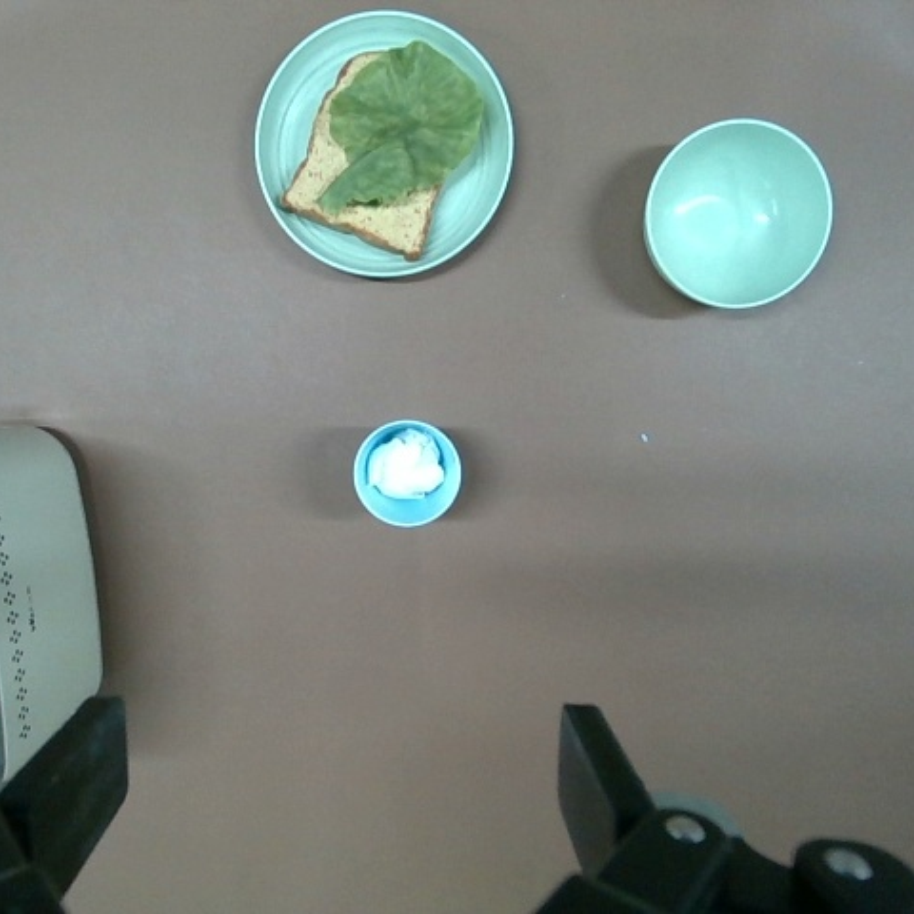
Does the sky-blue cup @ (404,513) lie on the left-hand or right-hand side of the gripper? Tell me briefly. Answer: To center on the sky-blue cup @ (404,513), the arm must translate right.
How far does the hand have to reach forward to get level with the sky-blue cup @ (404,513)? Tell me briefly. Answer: The approach-axis offset between the TCP and the sky-blue cup @ (404,513) is 41.7 cm.
